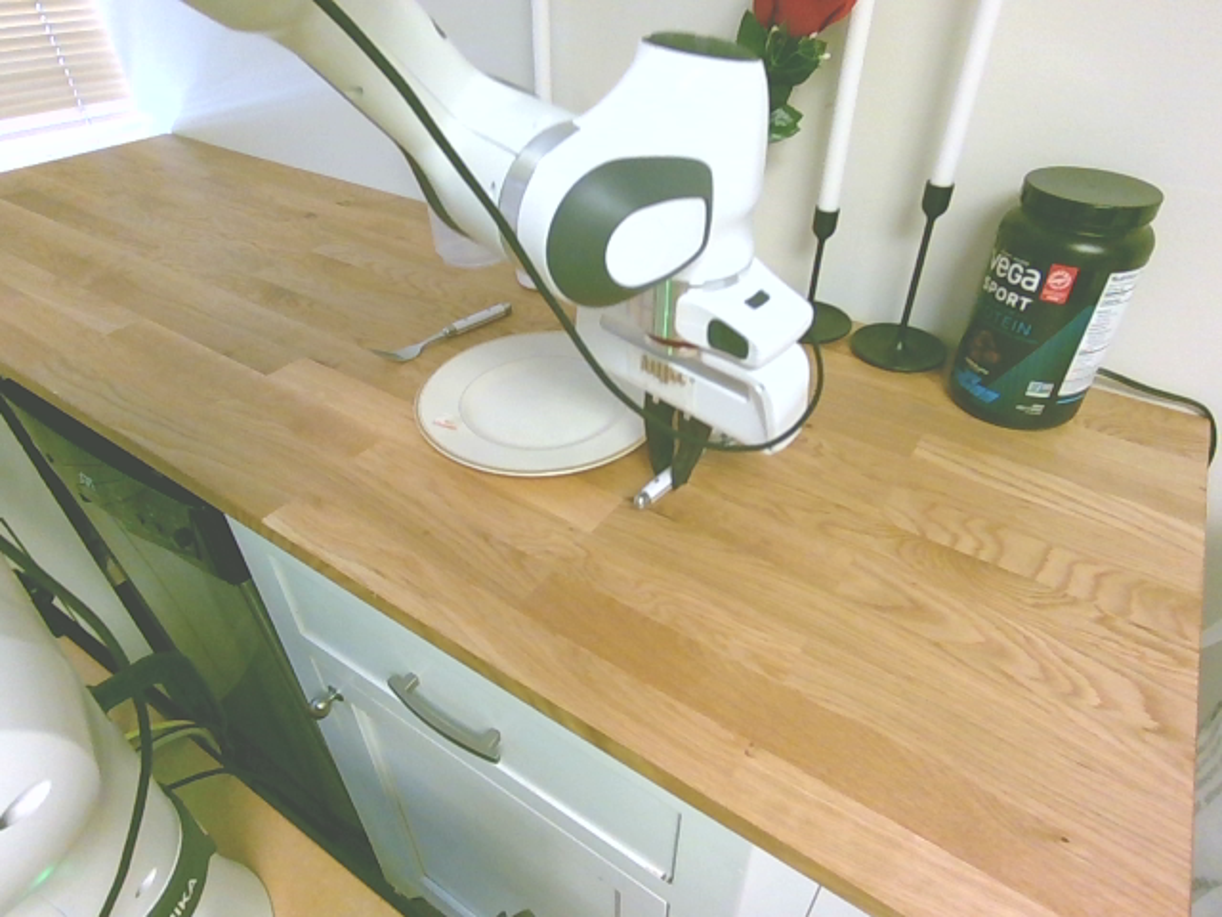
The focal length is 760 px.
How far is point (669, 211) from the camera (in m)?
0.398
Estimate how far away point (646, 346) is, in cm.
56.7
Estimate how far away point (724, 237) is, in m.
0.466
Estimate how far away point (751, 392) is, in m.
0.520
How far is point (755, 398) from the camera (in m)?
0.518
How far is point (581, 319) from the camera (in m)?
0.602
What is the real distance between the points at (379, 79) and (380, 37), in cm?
2.0
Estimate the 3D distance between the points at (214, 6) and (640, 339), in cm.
35.8
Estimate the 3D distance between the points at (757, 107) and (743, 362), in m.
0.152
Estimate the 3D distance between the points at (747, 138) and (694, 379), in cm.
17.5
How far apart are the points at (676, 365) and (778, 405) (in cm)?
8.8
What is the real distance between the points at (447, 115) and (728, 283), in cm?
19.5
